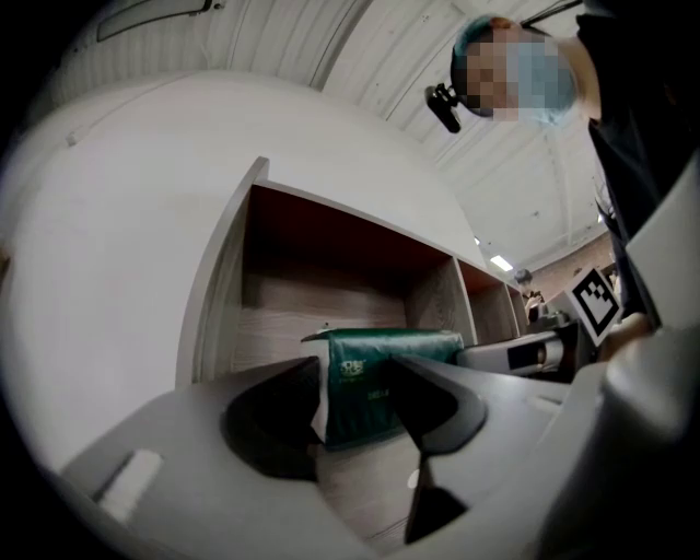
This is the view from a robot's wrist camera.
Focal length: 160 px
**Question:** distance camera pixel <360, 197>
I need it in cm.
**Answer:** I'd say 42.5 cm.

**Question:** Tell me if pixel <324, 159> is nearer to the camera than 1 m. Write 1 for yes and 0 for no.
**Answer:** 1

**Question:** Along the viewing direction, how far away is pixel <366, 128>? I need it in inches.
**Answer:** It's 30.8 in away.

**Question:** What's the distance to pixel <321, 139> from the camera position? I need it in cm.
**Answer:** Looks like 48.1 cm.

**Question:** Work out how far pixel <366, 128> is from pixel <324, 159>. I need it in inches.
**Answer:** Roughly 26.0 in in a straight line.

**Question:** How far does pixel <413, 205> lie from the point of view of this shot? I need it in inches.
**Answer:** Roughly 22.3 in from the viewpoint.

